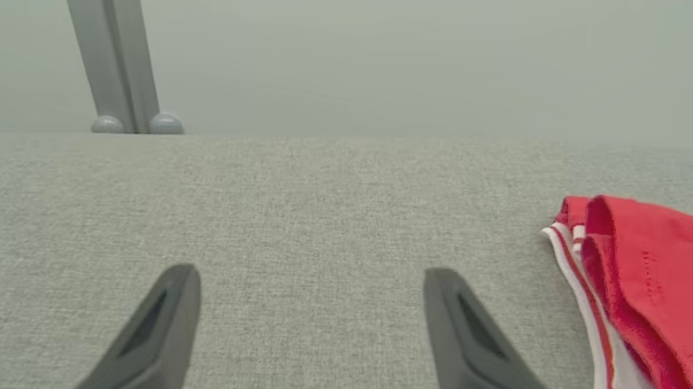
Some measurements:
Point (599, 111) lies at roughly 70.9 centimetres from the camera.
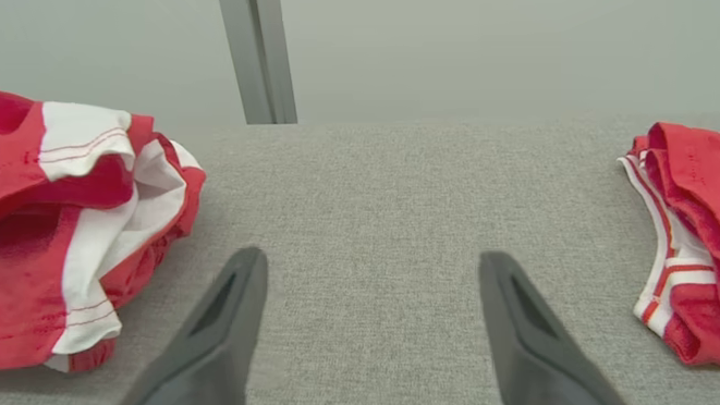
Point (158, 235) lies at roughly 24.1 centimetres from the camera.
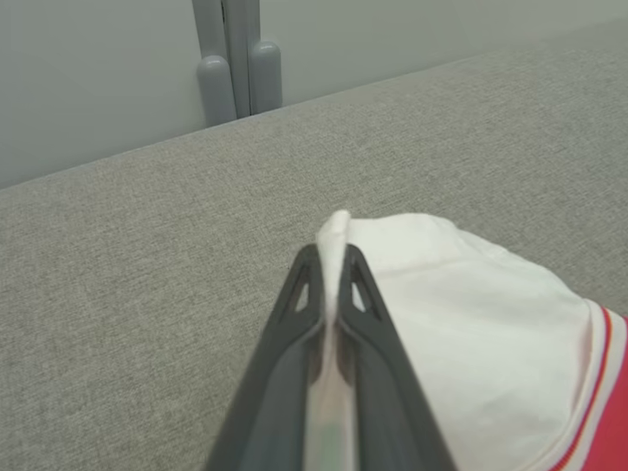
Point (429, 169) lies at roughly 23.1 centimetres from the camera.
